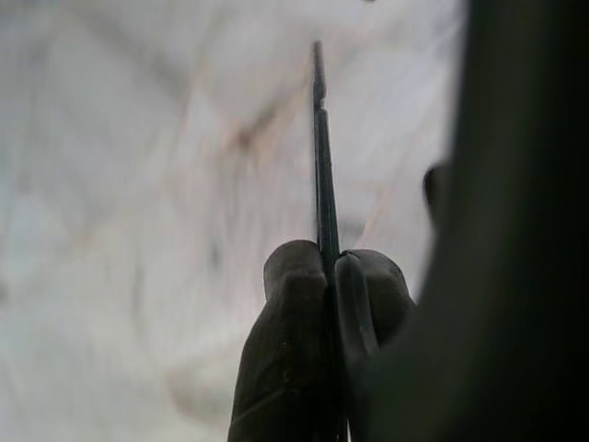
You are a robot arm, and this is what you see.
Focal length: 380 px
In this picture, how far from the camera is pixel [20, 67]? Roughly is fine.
83cm.

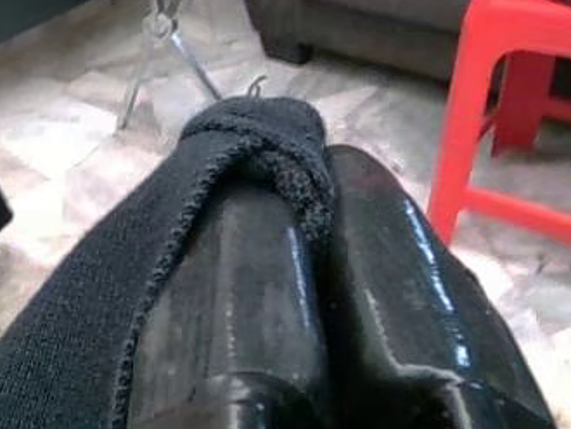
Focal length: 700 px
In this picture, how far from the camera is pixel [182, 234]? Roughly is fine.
7cm.

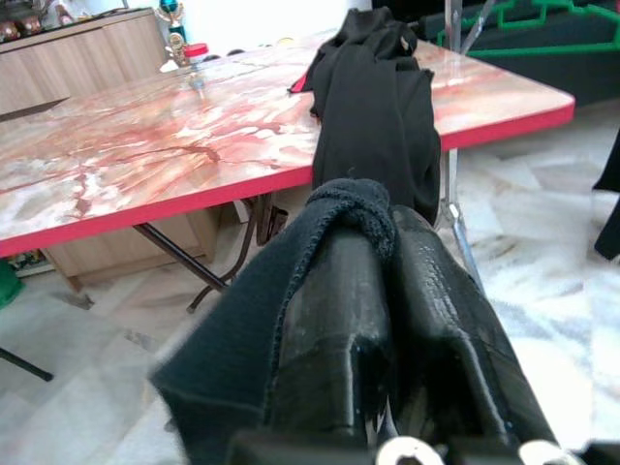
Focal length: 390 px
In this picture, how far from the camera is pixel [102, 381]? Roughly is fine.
113cm.

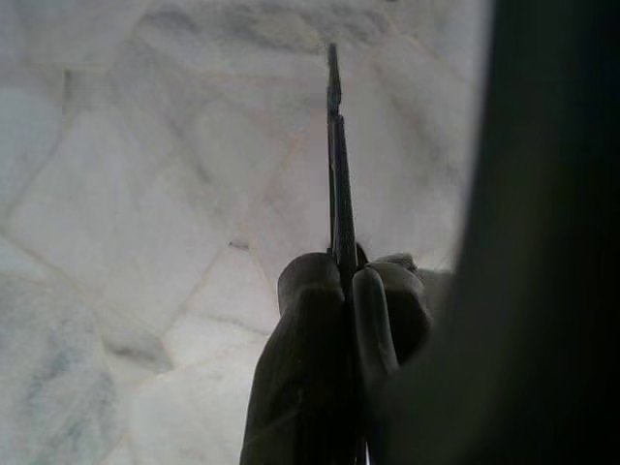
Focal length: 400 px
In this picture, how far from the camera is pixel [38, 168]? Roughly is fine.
64cm.

